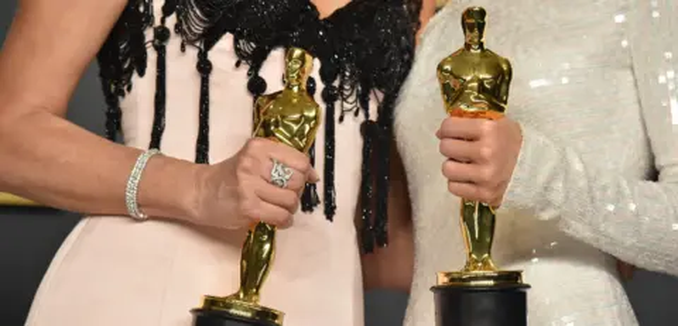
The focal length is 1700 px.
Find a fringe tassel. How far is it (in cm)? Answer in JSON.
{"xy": [329, 137], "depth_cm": 180.8}
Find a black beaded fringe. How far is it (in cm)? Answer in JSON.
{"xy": [204, 109], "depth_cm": 176.1}
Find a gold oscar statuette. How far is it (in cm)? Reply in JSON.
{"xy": [476, 100], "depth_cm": 160.5}
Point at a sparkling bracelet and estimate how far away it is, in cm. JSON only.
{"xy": [134, 185], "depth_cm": 169.7}
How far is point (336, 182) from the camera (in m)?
1.83
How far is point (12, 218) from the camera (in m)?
2.40
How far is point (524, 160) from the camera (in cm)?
161.9
